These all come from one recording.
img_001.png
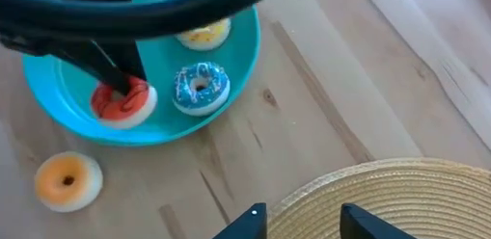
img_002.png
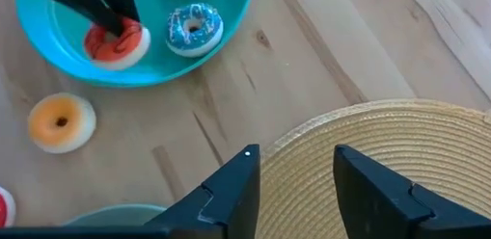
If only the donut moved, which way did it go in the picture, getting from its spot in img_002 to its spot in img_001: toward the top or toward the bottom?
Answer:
toward the bottom
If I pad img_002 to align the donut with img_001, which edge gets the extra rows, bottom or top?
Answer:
top
